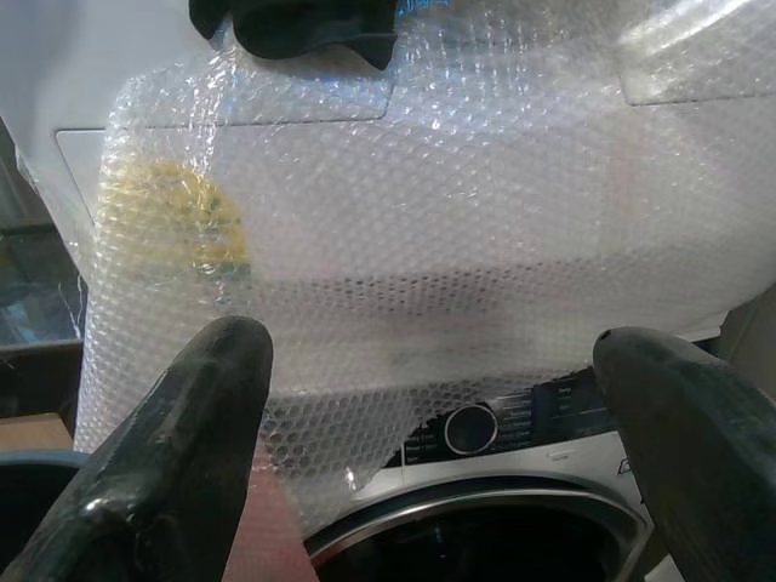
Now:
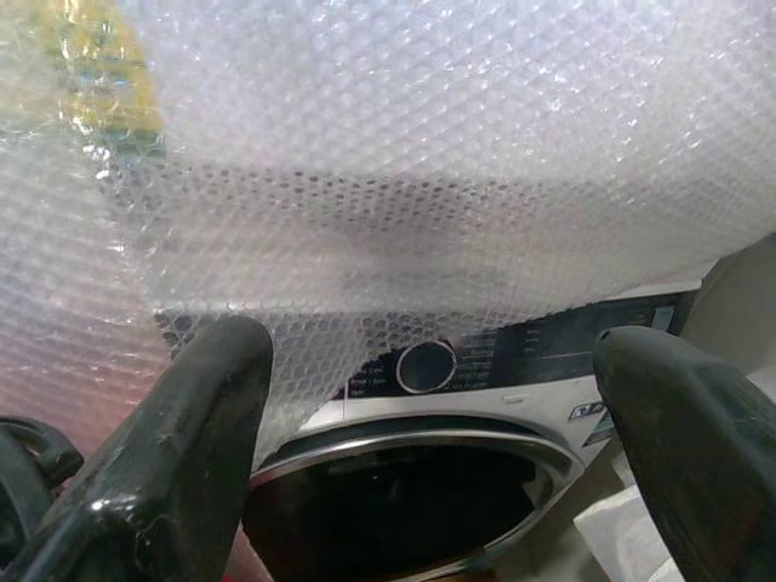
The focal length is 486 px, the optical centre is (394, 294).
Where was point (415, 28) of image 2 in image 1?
[420, 174]
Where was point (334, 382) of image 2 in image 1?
[389, 445]
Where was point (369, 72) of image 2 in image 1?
[391, 206]
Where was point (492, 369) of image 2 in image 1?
[533, 428]
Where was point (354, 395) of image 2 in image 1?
[410, 462]
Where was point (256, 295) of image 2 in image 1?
[323, 375]
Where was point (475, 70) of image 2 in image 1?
[467, 196]
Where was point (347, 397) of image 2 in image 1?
[404, 464]
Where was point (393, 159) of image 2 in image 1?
[417, 262]
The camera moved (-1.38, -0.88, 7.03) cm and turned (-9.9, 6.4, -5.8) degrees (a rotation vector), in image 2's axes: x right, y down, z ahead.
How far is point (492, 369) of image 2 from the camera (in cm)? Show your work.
In image 1: (533, 428)
Lens distortion: small
With the camera's turn undone = (533, 428) rotated by (9.9, -6.4, 5.8) degrees = (463, 349)
Shift in x = 463 - 492 = -29 px
Pixels from centre = 463 - 394 = 69 px
Depth = (focal length * move right - pixels from centre * move ahead) / shift = (486 * (-1.38) - 69 * 7.03) / (-29) = (-670.68 - 485.07) / (-29) = -1155.75 / (-29) = 39.9 cm
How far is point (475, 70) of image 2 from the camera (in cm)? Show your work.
In image 1: (467, 196)
Lens distortion: small
With the camera's turn undone = (467, 196) rotated by (9.9, -6.4, 5.8) degrees = (429, 112)
Shift in x = 429 - 475 = -46 px
Pixels from centre = 429 - 394 = 35 px
Depth = (focal length * move right - pixels from centre * move ahead) / shift = (486 * (-1.38) - 35 * 7.03) / (-46) = (-670.68 - 246.05) / (-46) = -916.73 / (-46) = 19.9 cm
